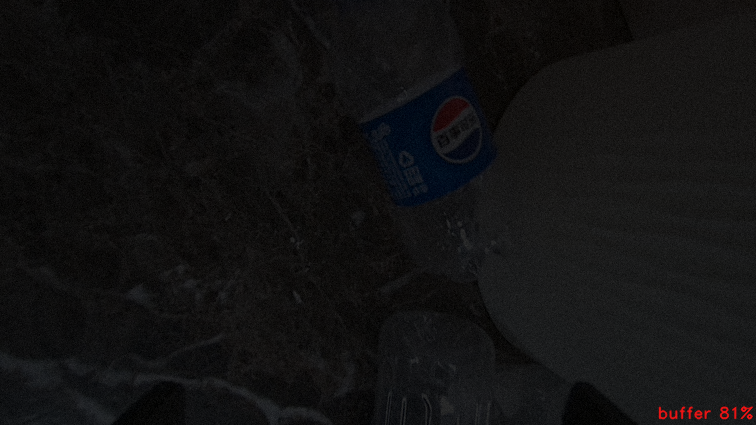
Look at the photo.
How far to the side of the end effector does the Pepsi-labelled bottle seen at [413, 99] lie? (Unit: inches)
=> I'd say 0.7 in to the right.
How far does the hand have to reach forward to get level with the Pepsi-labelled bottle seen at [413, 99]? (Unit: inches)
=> Around 3.7 in to go.
